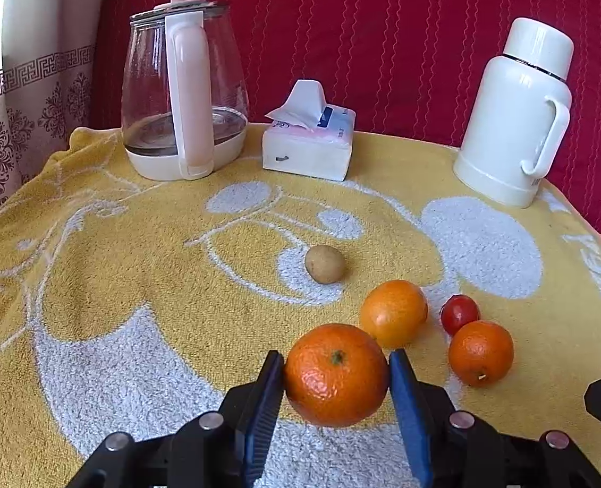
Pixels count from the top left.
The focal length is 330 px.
### If you measured from the camera, would the surface at column 455, row 281 or the surface at column 373, row 322 be closer? Reply in plain English.
The closer one is the surface at column 373, row 322.

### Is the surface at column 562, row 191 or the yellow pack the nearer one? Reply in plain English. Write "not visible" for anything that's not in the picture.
not visible

### Find the depth of the small red tomato. Reply in plain English. Write "not visible" for anything that's not in the picture.
About 18.5 centimetres.

### Locate the white thermos and estimate the distance from the camera (centimetres). Write "not visible" for anything that's not in the picture.
column 515, row 116, 29.8 centimetres

